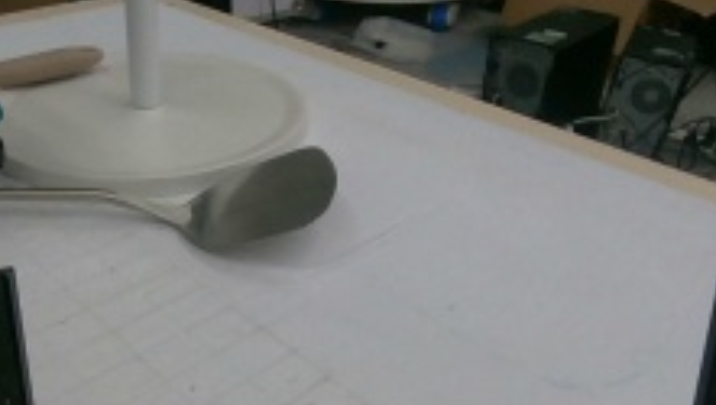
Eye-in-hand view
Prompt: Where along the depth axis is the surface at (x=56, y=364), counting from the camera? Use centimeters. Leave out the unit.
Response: 25.7

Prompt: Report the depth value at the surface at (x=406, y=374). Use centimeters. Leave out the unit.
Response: 27.1

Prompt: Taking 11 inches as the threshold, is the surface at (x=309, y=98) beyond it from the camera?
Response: Yep

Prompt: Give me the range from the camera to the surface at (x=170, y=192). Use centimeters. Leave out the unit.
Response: 37.7

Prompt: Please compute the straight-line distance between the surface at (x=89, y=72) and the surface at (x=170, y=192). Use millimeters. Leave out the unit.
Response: 176

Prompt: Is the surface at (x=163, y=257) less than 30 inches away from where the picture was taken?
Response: Yep

